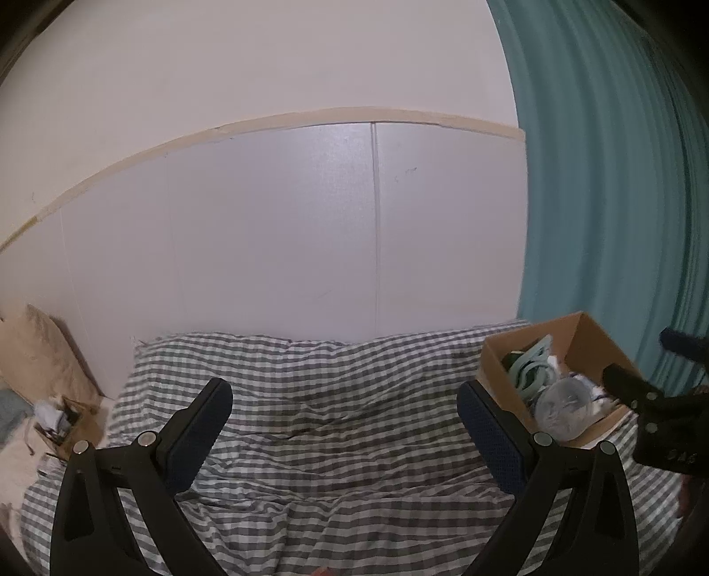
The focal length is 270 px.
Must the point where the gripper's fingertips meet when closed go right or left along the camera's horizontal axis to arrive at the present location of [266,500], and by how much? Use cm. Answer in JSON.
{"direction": "left", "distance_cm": 10.1}

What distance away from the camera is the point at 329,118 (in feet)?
1.260

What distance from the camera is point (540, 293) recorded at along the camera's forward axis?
578 millimetres

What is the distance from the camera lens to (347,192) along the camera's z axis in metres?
0.439

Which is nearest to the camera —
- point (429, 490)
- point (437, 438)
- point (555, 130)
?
point (429, 490)

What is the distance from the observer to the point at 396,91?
372mm

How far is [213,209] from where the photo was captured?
0.419m

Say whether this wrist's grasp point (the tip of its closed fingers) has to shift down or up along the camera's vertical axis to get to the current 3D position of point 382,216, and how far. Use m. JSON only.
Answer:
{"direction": "up", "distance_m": 0.181}

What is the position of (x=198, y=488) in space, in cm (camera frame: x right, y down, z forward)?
(-19.8, 24.6, 25.3)

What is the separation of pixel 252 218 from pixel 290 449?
14.69 inches

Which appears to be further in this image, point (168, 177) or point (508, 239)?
point (508, 239)

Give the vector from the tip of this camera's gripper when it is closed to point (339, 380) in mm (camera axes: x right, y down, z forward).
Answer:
(-17, 98, 312)

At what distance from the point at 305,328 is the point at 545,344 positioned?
416 mm

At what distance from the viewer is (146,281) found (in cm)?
45.6

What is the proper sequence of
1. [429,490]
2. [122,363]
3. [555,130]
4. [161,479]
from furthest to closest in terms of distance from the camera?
[122,363]
[555,130]
[429,490]
[161,479]

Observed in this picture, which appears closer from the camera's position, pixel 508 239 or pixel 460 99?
pixel 460 99

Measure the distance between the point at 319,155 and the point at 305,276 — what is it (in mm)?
215

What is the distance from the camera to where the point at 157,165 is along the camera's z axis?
0.371 meters

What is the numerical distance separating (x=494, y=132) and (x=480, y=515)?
0.611 metres

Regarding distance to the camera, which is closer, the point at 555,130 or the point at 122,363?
the point at 555,130

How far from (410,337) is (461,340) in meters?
0.100

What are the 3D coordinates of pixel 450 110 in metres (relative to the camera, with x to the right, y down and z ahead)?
(0.187, -0.353, 0.389)

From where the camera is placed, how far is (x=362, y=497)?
260mm

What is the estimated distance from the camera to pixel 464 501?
0.719 feet

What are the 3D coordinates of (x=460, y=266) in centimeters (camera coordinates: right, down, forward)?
(21.4, -6.8, 49.6)

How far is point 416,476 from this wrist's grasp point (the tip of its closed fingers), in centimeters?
25.4

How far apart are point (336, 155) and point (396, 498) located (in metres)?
0.497
